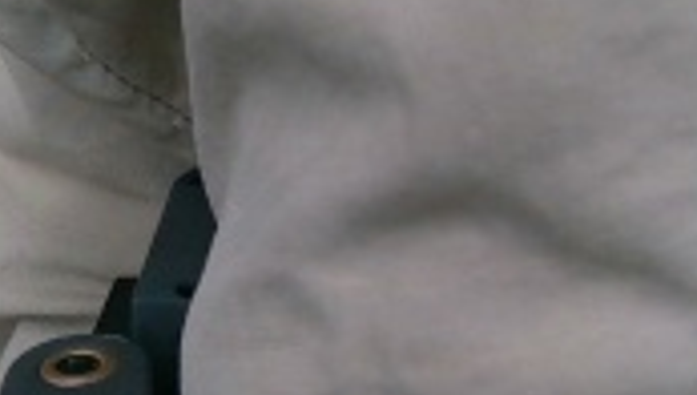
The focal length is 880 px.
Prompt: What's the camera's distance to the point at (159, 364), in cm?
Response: 8.6 cm

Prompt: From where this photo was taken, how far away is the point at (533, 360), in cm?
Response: 6.2 cm

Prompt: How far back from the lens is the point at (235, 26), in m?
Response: 0.066 m

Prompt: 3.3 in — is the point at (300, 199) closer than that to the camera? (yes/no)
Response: yes

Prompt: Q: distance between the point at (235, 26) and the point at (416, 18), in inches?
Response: 0.6 in

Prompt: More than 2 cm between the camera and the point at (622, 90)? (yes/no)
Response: yes

